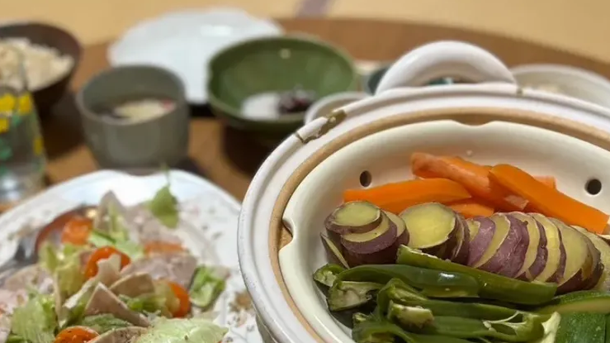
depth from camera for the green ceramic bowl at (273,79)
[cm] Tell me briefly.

From the lens, the green ceramic bowl at (273,79) is about 99.9 centimetres away.

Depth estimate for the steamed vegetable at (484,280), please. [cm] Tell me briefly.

The estimated depth of the steamed vegetable at (484,280) from the camera is 63.1 centimetres.

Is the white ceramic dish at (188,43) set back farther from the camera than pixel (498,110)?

yes

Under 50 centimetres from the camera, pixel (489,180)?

no

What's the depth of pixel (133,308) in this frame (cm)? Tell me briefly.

Pixel (133,308) is at a depth of 75.5 centimetres.

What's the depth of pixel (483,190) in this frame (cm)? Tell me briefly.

Looking through the camera, pixel (483,190) is about 68.8 centimetres away.

